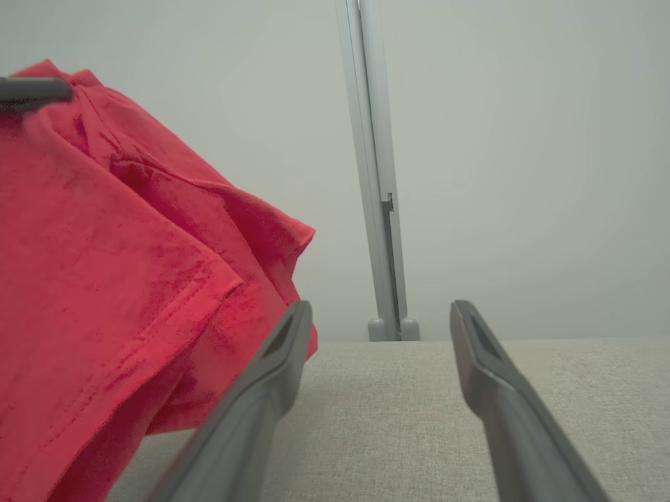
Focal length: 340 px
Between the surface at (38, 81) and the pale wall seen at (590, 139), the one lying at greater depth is the pale wall seen at (590, 139).
